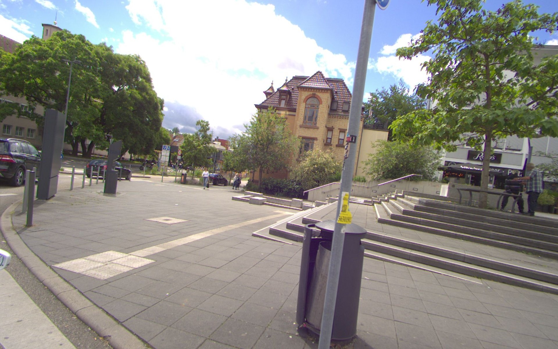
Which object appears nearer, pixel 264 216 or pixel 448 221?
pixel 448 221

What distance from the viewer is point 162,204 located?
422 inches

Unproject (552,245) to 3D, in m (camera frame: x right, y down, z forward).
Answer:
(6.15, 1.38, 6.47)

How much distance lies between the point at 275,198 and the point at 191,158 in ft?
38.8

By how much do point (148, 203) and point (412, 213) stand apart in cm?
900

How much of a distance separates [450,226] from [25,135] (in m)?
63.3

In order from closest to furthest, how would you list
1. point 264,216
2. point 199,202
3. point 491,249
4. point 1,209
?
point 491,249 < point 1,209 < point 264,216 < point 199,202

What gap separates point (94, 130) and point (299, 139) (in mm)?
27576

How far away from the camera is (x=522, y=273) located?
505cm

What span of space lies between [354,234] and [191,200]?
9.44 m

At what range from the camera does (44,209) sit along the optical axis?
7.25 m

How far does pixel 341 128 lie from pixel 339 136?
0.81 metres

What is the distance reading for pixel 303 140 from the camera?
93.8 feet

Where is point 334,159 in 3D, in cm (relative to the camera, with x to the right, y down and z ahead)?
(499, -201, 2614)

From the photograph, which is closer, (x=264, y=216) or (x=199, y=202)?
(x=264, y=216)

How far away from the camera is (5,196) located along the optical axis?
8738 millimetres

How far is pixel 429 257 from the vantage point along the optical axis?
5.51m

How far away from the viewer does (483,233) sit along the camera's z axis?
7119 millimetres

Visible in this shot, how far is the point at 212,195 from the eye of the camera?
18.5m

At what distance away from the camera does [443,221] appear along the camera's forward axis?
7791 mm

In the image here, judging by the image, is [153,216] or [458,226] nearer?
[458,226]

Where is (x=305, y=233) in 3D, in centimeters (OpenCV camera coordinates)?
(58, 117, 675)

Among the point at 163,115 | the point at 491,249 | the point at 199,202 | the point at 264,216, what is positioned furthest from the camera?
the point at 163,115
